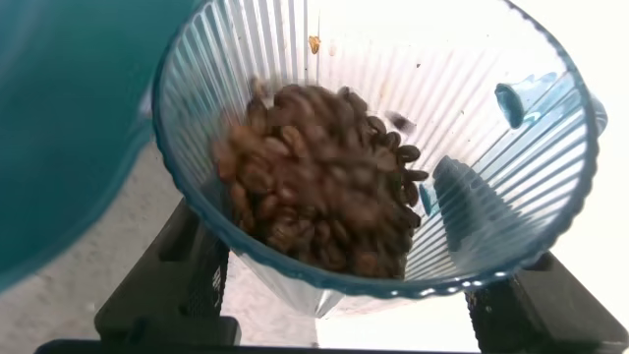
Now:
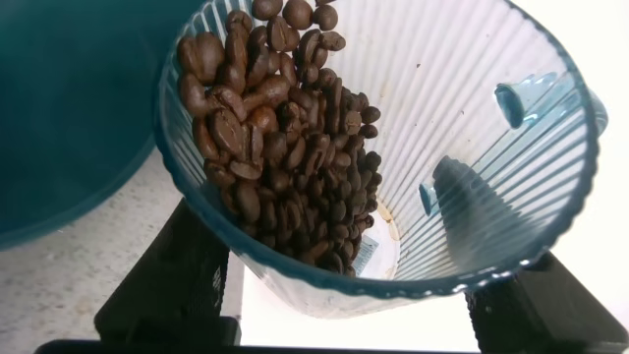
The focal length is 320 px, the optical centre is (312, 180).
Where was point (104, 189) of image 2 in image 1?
[66, 236]
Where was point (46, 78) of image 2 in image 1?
[30, 136]
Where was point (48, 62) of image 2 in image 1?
[33, 121]
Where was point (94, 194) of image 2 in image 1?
[54, 243]
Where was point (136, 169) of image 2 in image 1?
[104, 210]
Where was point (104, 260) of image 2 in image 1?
hidden
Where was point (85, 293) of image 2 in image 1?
hidden
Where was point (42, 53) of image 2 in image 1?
[29, 114]
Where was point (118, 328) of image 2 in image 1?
on the gripper
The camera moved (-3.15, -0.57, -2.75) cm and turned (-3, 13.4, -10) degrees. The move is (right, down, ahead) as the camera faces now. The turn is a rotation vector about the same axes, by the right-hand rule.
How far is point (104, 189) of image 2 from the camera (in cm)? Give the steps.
Same point in image 1: (66, 236)
Lens distortion: small
With the camera's turn undone = (66, 236) rotated by (3, -13.4, 10) degrees = (-87, 169)
Shift in x = -87 - 104 = -191 px
Pixels from centre = -87 - 312 = -399 px
Depth = (focal length * move right - pixels from centre * move ahead) / shift = (320 * (-3.15) - (-399) * (-2.75)) / (-191) = (-1008 - 1097.25) / (-191) = -2105.25 / (-191) = 11.0 cm
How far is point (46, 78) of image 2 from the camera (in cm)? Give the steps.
Same point in image 1: (30, 136)
Lens distortion: small
With the camera's turn undone = (30, 136) rotated by (3, -13.4, 10) degrees = (-128, 31)
Shift in x = -128 - 46 = -174 px
Pixels from centre = -128 - 312 = -440 px
Depth = (focal length * move right - pixels from centre * move ahead) / shift = (320 * (-3.15) - (-440) * (-2.75)) / (-174) = (-1008 - 1210) / (-174) = -2218 / (-174) = 12.7 cm
